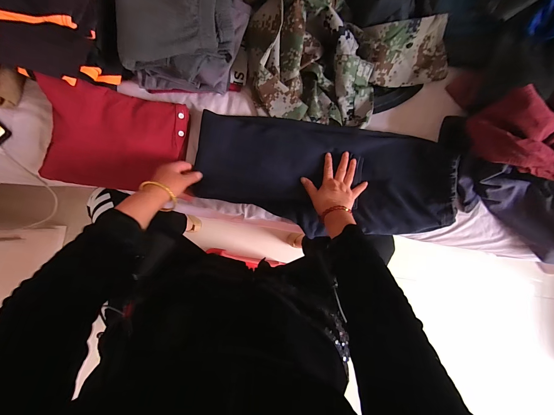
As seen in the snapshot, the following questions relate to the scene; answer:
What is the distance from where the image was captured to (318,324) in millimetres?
443

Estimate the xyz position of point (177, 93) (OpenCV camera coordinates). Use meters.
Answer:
(-0.214, -0.246, 0.557)

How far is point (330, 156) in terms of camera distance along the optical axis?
1.891ft

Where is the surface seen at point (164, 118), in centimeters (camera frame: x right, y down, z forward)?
(-22.9, -18.2, 52.9)

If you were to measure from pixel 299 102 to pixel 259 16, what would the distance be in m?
0.183

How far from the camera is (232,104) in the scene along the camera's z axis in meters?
0.573

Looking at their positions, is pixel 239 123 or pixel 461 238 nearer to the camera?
pixel 239 123

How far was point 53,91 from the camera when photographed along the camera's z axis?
479 millimetres

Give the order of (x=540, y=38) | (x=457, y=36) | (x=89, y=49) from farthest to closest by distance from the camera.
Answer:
(x=457, y=36), (x=540, y=38), (x=89, y=49)

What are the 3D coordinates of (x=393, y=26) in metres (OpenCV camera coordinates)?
(0.239, -0.372, 0.531)

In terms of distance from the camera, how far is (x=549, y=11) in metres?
0.508

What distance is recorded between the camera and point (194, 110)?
562 mm

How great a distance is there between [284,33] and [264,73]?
0.094 meters

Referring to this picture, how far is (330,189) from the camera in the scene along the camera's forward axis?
0.532m

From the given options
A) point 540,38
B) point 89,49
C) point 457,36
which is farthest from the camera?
point 457,36

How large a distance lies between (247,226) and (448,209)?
26.88 inches

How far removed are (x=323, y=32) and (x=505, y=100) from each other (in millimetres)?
400

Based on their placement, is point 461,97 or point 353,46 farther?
point 461,97

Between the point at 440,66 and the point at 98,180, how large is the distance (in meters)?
0.782

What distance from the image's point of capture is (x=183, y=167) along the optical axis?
51.0 cm

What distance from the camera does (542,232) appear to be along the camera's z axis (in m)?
0.590

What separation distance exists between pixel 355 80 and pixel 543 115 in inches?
13.86

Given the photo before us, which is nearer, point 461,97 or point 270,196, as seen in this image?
point 270,196
